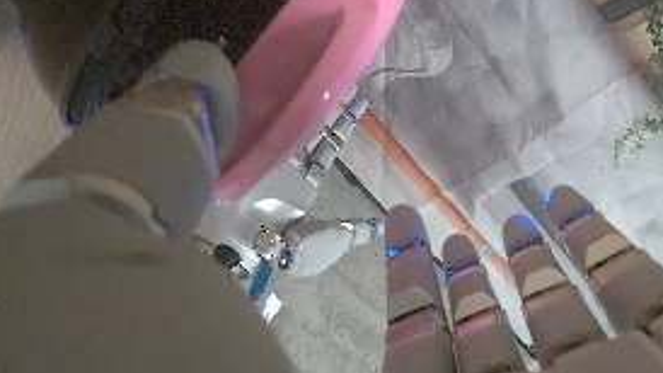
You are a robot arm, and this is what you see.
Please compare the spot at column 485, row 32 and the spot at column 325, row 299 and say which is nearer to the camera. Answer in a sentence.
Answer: I'd say the spot at column 485, row 32.
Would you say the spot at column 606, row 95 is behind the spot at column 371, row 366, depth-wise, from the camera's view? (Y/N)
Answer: N
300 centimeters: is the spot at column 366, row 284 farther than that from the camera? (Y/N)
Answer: N
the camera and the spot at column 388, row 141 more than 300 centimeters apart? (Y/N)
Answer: N
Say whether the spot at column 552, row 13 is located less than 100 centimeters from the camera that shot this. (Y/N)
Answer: Y
